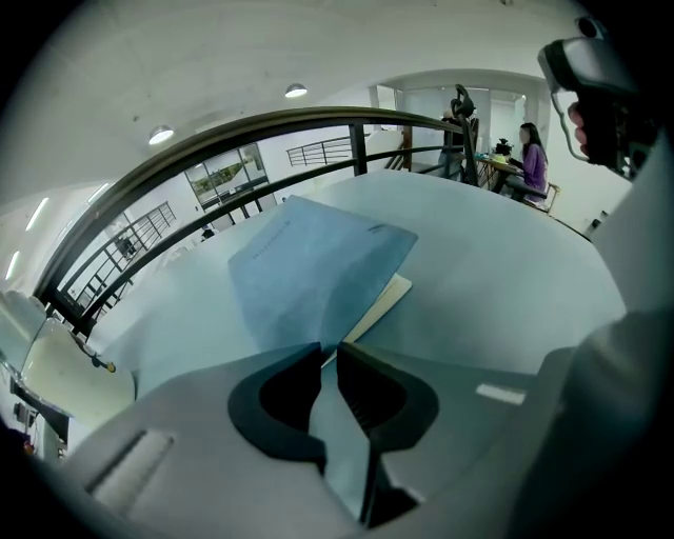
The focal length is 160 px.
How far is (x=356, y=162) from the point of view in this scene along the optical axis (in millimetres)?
644

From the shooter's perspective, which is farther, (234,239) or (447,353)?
(234,239)

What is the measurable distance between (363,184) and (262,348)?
0.465 m

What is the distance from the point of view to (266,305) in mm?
150

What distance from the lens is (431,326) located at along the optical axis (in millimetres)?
114

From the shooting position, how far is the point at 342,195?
0.381 meters

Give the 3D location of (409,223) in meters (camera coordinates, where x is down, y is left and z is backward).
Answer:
(-0.068, -0.123, -0.233)

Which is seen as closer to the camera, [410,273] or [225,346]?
[225,346]

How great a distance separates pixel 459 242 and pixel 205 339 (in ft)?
1.067

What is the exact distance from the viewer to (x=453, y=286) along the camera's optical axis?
0.136m

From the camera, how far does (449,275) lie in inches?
5.77

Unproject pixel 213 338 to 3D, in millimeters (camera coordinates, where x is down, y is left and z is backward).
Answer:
(71, 117, -127)

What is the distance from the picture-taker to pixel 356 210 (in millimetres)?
299

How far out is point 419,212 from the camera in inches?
10.18

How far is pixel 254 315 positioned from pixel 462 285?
213 millimetres

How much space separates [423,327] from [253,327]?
0.496 feet

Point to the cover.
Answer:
(306, 264)

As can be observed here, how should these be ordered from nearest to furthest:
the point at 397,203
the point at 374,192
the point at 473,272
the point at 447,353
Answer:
the point at 447,353
the point at 473,272
the point at 397,203
the point at 374,192
